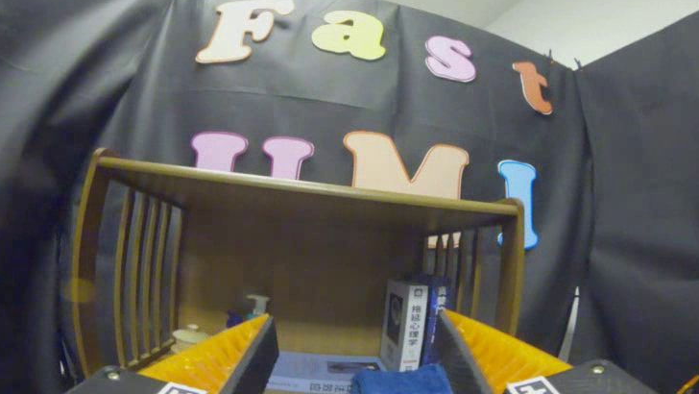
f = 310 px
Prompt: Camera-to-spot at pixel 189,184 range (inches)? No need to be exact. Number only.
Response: 14

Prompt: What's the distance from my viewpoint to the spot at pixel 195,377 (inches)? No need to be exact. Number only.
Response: 3

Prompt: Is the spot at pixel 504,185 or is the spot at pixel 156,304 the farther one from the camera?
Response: spot at pixel 504,185

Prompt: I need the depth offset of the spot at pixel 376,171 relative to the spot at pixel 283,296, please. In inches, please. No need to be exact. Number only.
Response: 6

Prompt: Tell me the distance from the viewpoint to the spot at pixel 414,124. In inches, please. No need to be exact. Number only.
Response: 32

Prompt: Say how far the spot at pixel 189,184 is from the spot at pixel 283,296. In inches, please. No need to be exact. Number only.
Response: 14

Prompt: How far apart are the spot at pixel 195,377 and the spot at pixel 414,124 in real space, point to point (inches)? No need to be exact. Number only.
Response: 33

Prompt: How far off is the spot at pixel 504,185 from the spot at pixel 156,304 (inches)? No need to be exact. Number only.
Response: 36

